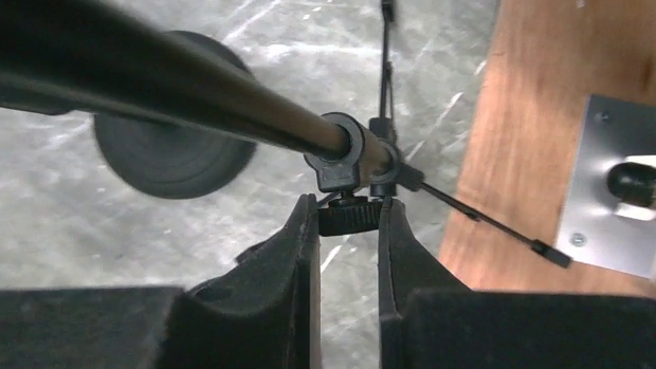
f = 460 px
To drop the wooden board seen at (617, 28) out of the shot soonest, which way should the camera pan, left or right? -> left
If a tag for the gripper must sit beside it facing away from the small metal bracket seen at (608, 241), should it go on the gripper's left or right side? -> left
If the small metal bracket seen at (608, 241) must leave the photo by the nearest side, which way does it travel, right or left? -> right
